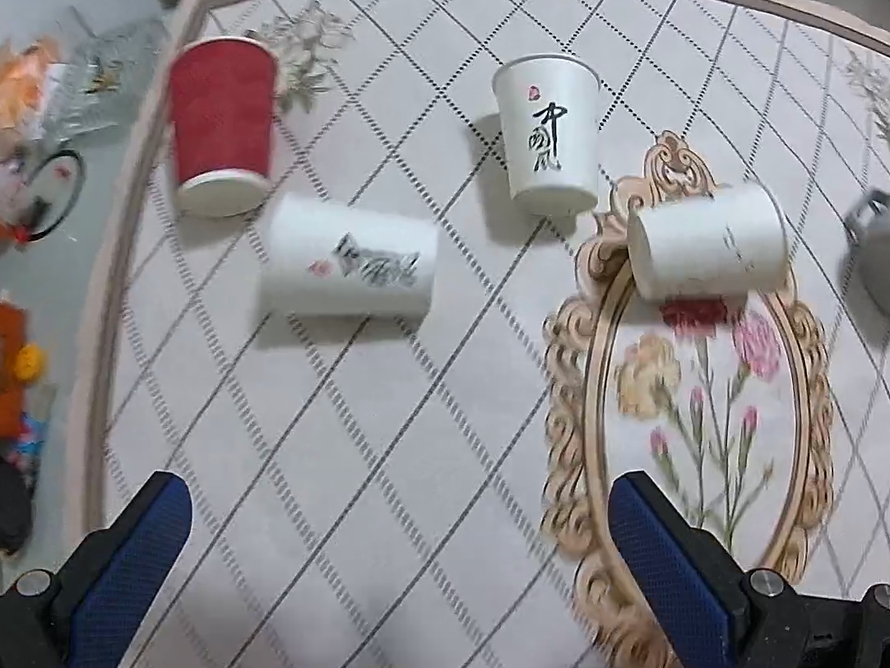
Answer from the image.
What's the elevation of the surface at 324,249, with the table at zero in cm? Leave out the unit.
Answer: 6
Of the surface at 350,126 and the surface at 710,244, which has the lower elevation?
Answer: surface at 350,126
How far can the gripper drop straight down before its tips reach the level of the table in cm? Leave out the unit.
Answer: 17
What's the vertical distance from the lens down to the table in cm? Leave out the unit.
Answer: 30
